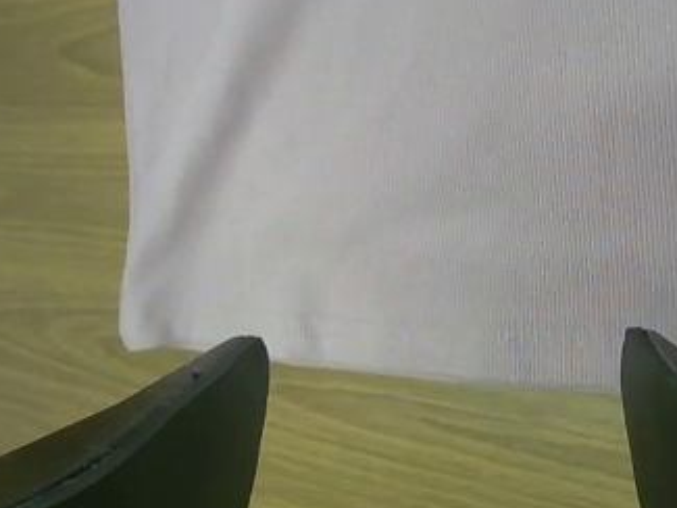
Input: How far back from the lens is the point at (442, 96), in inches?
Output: ~10.5 in
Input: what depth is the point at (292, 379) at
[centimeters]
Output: ~33.7 cm
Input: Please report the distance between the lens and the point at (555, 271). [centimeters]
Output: ~25.3 cm
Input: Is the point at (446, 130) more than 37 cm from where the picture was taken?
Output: no
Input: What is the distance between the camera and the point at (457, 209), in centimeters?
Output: ~27.2 cm
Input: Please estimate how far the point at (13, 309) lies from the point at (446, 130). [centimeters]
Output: ~28.7 cm
